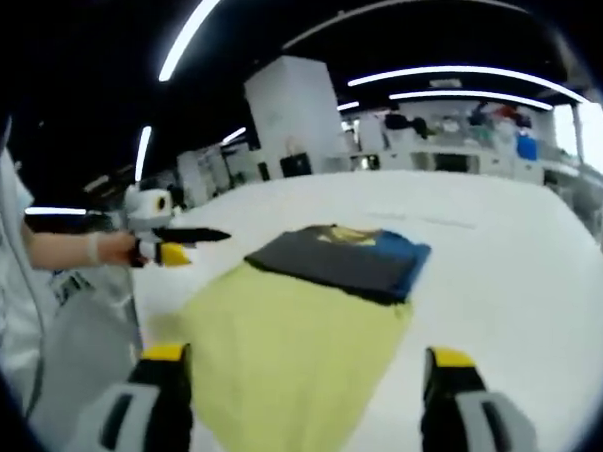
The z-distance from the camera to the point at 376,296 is 25 centimetres.
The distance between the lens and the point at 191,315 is 31 centimetres.
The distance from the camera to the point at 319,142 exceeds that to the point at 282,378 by 276 centimetres.
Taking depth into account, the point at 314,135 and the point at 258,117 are 103 centimetres apart.
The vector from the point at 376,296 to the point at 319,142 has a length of 300 centimetres.
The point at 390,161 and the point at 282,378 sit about 245 centimetres from each other.
